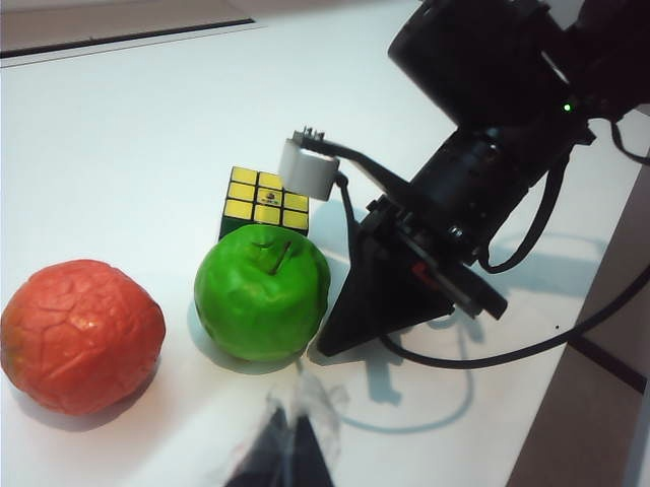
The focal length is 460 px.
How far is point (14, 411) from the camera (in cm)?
23.4
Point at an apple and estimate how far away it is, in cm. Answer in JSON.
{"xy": [262, 279], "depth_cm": 25.1}
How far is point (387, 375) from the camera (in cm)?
30.9
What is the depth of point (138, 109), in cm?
45.0
